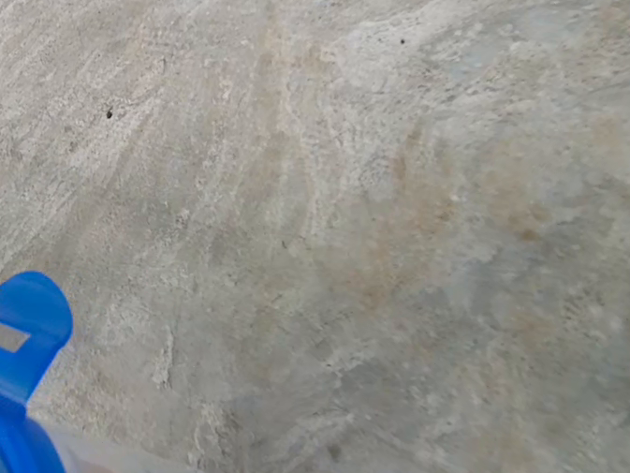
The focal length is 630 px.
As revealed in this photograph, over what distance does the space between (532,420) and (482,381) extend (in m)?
0.018

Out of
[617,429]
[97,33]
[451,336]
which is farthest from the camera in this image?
[97,33]

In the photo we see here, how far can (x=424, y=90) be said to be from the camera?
285 mm

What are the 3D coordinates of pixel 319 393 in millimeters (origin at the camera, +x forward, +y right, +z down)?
(249, 0, 56)

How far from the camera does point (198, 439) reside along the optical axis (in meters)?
0.255

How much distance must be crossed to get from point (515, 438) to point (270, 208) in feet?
0.408

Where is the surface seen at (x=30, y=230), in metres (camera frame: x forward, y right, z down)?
(0.326, -0.158, -0.004)

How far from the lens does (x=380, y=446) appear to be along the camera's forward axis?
236mm

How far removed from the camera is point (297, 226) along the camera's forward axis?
0.917ft

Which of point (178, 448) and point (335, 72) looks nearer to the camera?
point (178, 448)

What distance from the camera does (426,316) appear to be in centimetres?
25.0

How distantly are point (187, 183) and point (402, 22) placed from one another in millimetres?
113

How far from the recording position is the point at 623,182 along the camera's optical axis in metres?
0.249

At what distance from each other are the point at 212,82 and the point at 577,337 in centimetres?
19.0

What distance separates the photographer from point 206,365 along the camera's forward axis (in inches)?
10.49

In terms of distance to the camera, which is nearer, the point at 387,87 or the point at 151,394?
the point at 151,394

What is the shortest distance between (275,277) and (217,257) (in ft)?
0.098

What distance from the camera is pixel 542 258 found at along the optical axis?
0.810 ft

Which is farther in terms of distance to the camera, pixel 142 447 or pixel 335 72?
pixel 335 72

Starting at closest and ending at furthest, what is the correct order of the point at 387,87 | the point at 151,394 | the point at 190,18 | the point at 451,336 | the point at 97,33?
the point at 451,336 < the point at 151,394 < the point at 387,87 < the point at 190,18 < the point at 97,33

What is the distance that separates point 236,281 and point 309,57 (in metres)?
0.105

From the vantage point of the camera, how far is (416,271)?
0.257 m

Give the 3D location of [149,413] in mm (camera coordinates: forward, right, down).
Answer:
(265, -72, 72)
